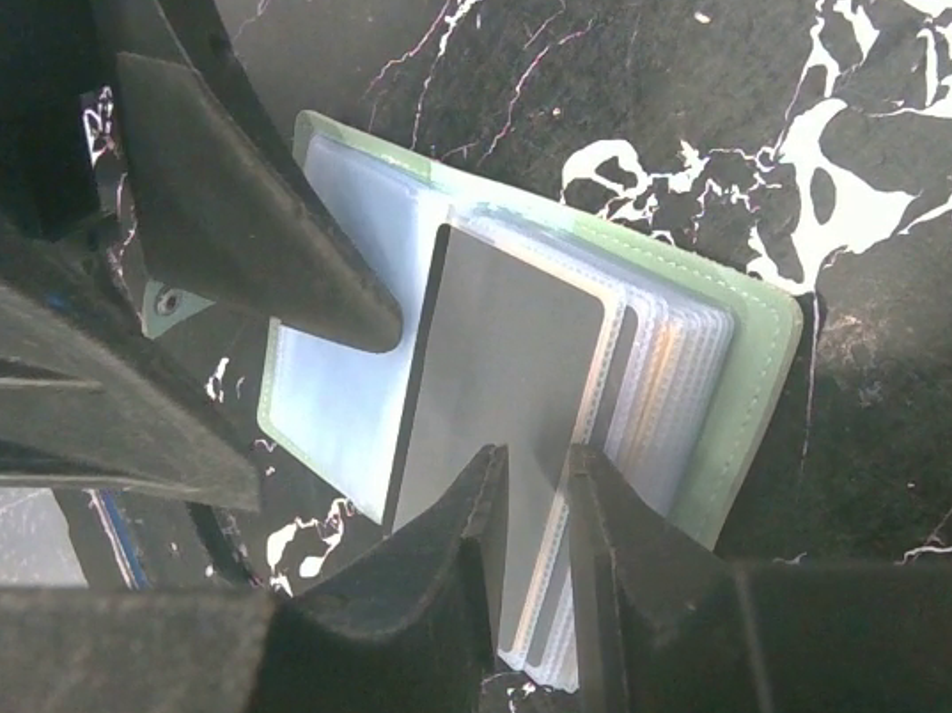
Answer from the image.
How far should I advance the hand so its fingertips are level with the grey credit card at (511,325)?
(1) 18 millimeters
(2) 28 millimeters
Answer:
(2)
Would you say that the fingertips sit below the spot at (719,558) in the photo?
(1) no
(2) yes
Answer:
(1)
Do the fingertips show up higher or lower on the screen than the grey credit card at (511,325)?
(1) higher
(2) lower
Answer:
(2)
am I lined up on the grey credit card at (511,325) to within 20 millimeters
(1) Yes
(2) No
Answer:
(1)
